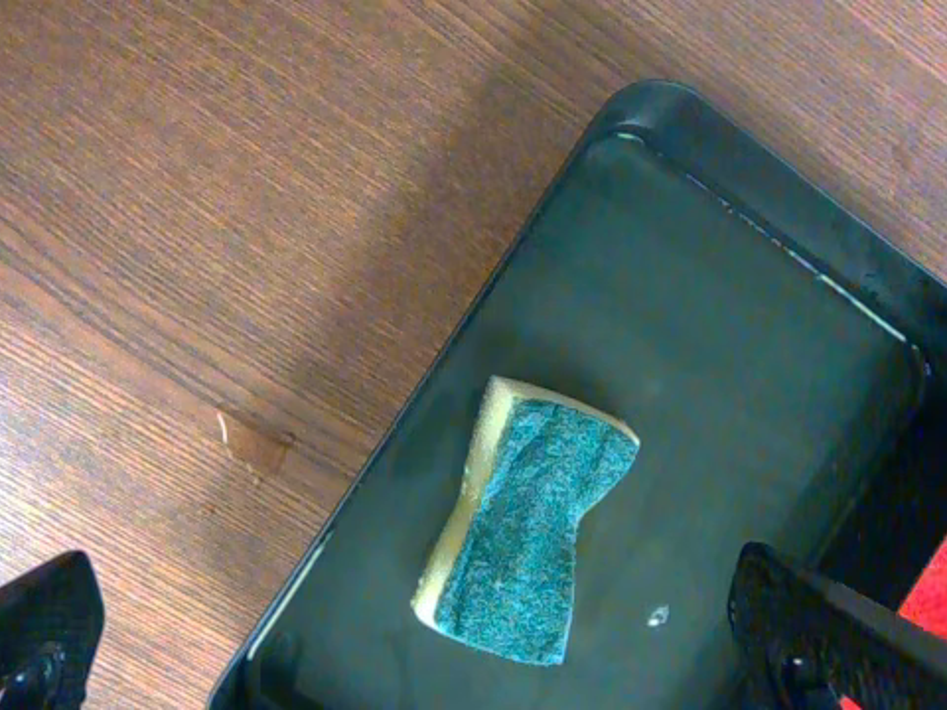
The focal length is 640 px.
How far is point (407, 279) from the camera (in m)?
0.244
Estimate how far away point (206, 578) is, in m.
0.239
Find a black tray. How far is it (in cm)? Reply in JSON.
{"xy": [697, 298], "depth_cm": 25.1}
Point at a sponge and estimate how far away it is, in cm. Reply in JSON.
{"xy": [551, 454], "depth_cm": 21.9}
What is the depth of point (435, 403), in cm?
24.2
